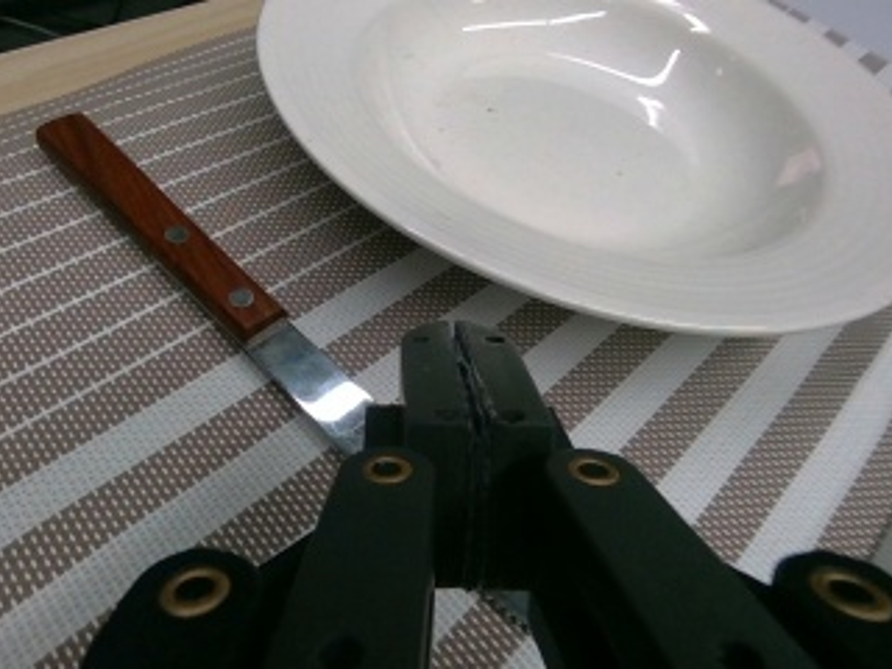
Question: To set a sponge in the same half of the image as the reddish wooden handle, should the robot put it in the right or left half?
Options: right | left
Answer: left

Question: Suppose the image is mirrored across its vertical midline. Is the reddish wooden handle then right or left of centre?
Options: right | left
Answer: right

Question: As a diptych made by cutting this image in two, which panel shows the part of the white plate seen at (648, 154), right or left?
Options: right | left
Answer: right

